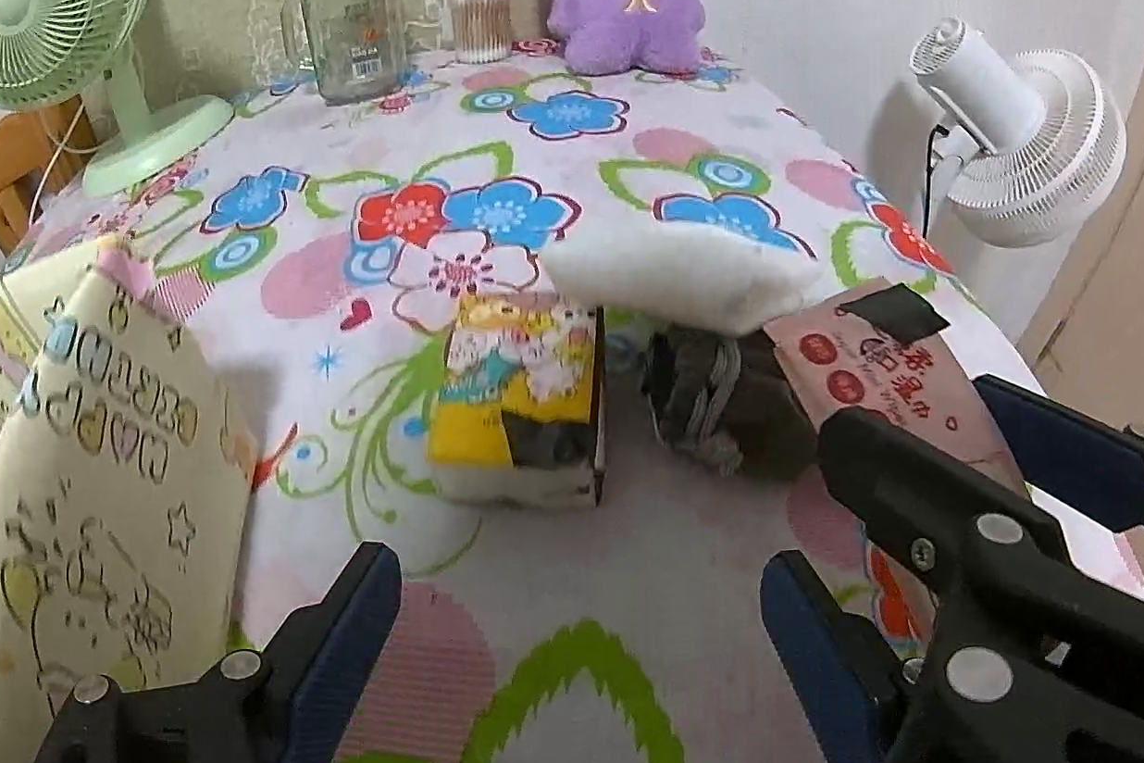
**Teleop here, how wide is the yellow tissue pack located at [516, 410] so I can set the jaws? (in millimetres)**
Something like 50 millimetres.

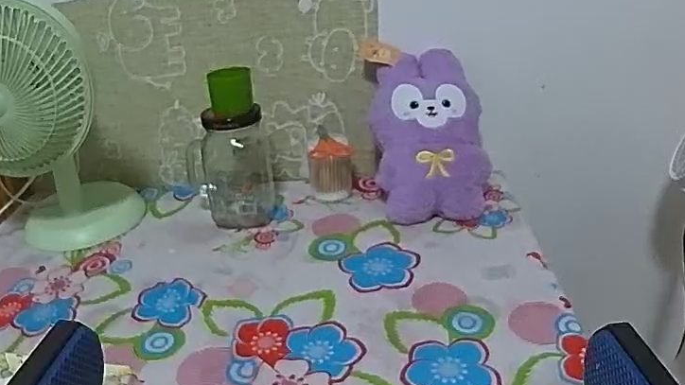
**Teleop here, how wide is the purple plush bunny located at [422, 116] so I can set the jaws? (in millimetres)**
Something like 124 millimetres.

